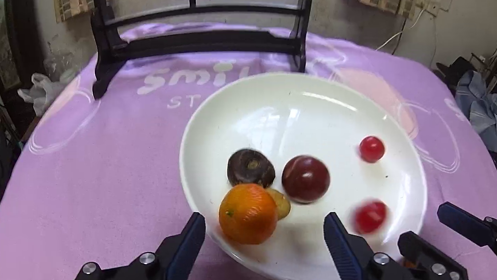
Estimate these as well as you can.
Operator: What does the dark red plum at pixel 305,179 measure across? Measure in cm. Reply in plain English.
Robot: The dark red plum at pixel 305,179 is approximately 4.0 cm in width.
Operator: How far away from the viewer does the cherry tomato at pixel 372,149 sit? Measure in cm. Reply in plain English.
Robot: The cherry tomato at pixel 372,149 is at a depth of 20.9 cm.
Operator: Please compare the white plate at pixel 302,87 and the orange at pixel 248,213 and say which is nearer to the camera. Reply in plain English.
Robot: Looking at the white plate at pixel 302,87 and the orange at pixel 248,213, the camera sits closer to the orange.
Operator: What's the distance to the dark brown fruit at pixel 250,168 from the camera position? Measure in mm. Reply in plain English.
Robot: The dark brown fruit at pixel 250,168 is at a depth of 176 mm.
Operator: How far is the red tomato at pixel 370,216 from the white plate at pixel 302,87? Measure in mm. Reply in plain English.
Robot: The vector from the red tomato at pixel 370,216 to the white plate at pixel 302,87 has a length of 186 mm.
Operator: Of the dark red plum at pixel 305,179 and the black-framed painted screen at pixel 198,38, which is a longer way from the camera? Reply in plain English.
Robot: Depth comparison of the dark red plum at pixel 305,179 and the black-framed painted screen at pixel 198,38: the farther is the black-framed painted screen.
